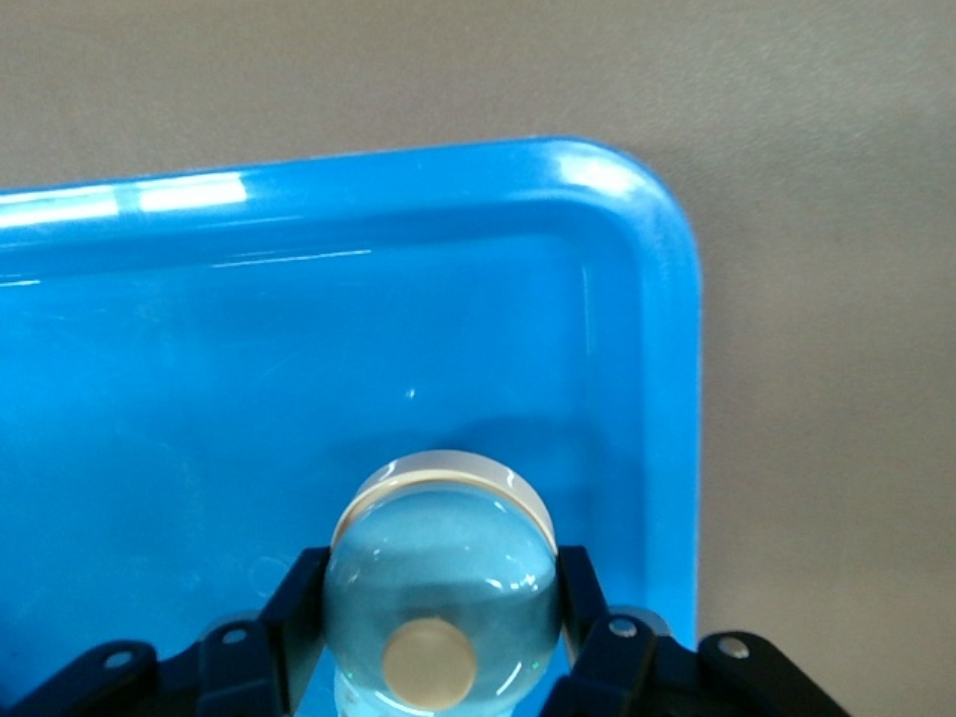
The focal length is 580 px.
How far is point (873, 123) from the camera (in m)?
0.158
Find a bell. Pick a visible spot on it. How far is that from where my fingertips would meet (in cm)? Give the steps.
Where the fingertips would meet: pixel (443, 571), depth ≈ 16.4 cm
Bell: pixel (441, 598), depth ≈ 11.8 cm
Forward = object depth − fingertip depth = 11.8 − 16.4 = -4.6 cm
Right of the fingertips ≈ 0.3 cm
Down from the fingertips ≈ -1.1 cm
Distance = √(forward² + right² + down²) = √((-4.6)² + 0.3² + (-1.1)²) = 4.7 cm
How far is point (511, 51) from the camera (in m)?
0.156
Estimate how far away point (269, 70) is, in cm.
15.9
